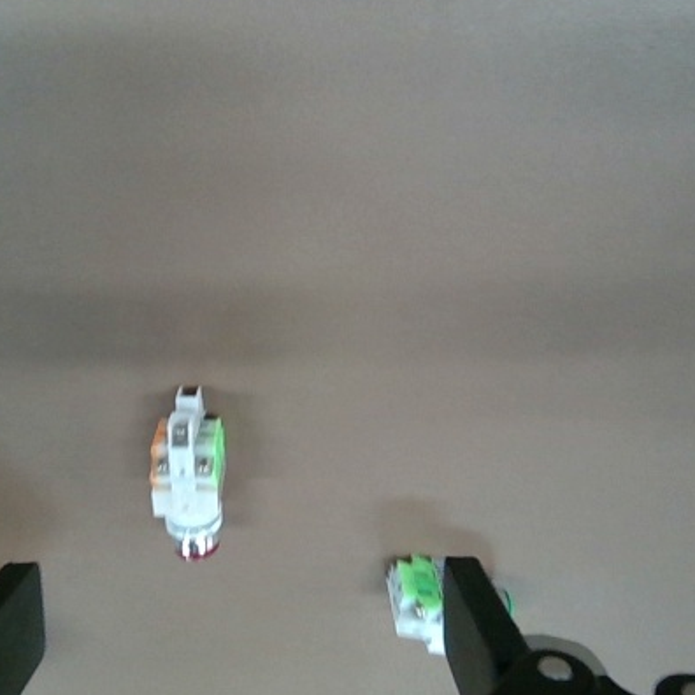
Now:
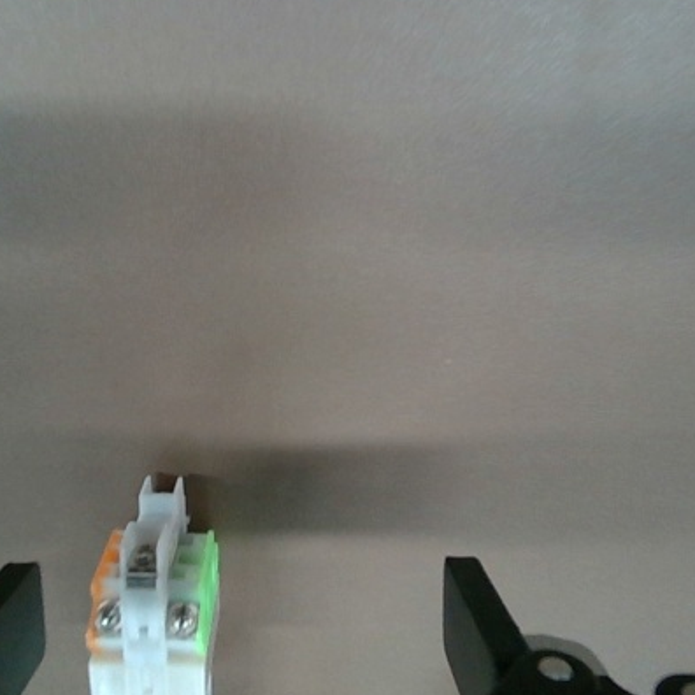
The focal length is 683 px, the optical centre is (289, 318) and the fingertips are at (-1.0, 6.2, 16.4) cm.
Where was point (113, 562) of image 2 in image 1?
[163, 435]
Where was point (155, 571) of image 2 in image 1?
[187, 439]
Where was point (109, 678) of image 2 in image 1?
[163, 500]
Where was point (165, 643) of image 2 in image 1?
[195, 479]
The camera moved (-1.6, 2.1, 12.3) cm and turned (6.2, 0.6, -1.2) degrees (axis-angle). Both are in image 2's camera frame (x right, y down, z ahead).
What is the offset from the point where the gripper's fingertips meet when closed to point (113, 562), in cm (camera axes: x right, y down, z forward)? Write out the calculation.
Match in image 1: (163, 435)
Lens distortion: small
Corrected for the turn = (163, 435) rotated by (-6.2, -0.6, 1.2) degrees = (149, 510)
Parallax in y = 510 - 562 = -52 px
Pixels from centre = 510 - 318 = 192 px
Depth = (focal length * move down - pixels from centre * move ahead) / parallax = (683 * 2.1 - 192 * 12.3) / (-52) = (1434.3 - 2361.6) / (-52) = -927.3 / (-52) = 17.8 cm
Right of the camera = (x - centre x) * depth / focal length = (113 - 289) * 17.8 / 683 = -4.6 cm
Down from the camera = (y - centre y) * depth / focal length = (562 - 318) * 17.8 / 683 = 6.4 cm
From the fingertips = (right, down, depth) - fingertips = (-4.6, 6.4, 17.8) - (-1.0, 6.2, 16.4) = (-3.6, 0.2, 1.4) cm
Would the fingertips close on that exact spot? maybe
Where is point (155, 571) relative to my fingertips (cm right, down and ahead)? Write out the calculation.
Match in image 1: (187, 439)
Lens distortion: small
Corrected for the turn = (187, 439) rotated by (-6.2, -0.6, 1.2) degrees = (174, 515)
Parallax in y = 515 - 571 = -56 px
Pixels from centre = 515 - 318 = 197 px
Depth = (focal length * move down - pixels from centre * move ahead) / parallax = (683 * 2.1 - 197 * 12.3) / (-56) = (1434.3 - 2423.1) / (-56) = -988.8 / (-56) = 17.7 cm
Right of the camera = (x - centre x) * depth / focal length = (155 - 289) * 17.7 / 683 = -3.5 cm
Down from the camera = (y - centre y) * depth / focal length = (571 - 318) * 17.7 / 683 = 6.6 cm
From the fingertips = (right, down, depth) - fingertips = (-3.5, 6.6, 17.7) - (-1.0, 6.2, 16.4) = (-2.5, 0.4, 1.3) cm
Would the fingertips close on that exact spot? maybe
